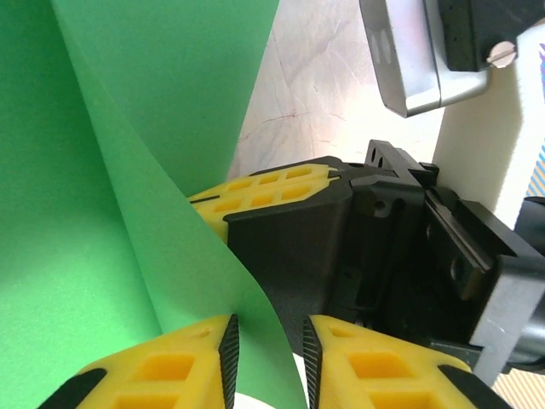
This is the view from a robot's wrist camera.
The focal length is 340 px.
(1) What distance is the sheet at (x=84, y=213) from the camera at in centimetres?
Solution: 10.5
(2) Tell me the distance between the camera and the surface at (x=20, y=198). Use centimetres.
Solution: 9.0
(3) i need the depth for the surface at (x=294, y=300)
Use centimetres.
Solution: 10.5
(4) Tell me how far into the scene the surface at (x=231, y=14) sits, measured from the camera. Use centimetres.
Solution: 12.7
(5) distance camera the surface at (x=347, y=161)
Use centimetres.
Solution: 24.5
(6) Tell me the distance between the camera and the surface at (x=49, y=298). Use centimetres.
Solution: 10.4
